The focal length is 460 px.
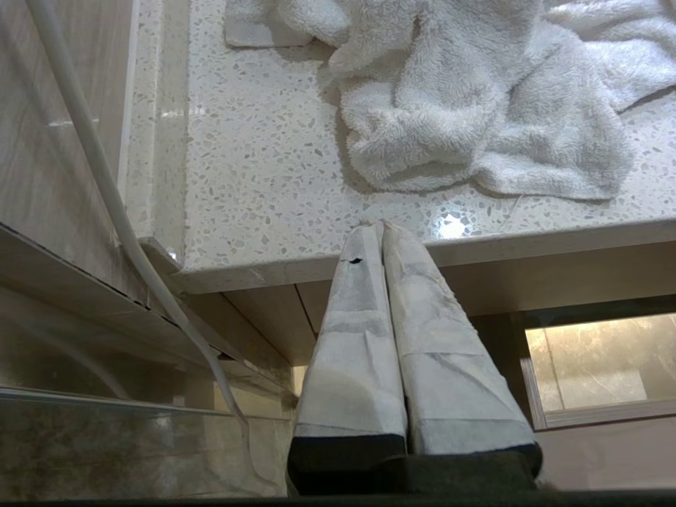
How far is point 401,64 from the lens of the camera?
0.24 meters

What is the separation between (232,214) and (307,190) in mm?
41

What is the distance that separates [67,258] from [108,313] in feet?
0.20

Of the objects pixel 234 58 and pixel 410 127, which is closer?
pixel 410 127

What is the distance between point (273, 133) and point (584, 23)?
0.18m

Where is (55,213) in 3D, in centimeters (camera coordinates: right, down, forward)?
(-9.8, -1.4, 15.7)

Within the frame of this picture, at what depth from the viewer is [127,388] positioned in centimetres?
25.5

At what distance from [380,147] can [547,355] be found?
0.74 meters

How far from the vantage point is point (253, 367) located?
1.536 feet

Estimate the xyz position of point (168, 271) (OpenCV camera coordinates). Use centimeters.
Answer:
(-8.5, 0.9, 22.9)

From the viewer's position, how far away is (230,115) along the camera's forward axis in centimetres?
25.9

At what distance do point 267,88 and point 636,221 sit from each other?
0.21m

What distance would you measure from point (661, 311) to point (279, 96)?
2.967 ft

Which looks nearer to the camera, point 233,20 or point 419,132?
point 419,132

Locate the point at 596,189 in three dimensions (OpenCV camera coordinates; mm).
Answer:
(135, -33, 236)

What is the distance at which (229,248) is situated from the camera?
0.759 ft

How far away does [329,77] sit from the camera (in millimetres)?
267

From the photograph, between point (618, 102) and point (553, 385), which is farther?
point (553, 385)

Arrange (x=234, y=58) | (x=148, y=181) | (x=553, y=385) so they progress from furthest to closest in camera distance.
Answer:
(x=553, y=385)
(x=234, y=58)
(x=148, y=181)

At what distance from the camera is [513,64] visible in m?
0.22

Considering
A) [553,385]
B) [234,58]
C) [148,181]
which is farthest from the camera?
[553,385]

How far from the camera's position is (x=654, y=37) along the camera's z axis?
9.87 inches

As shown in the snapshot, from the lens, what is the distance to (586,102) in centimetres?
23.6
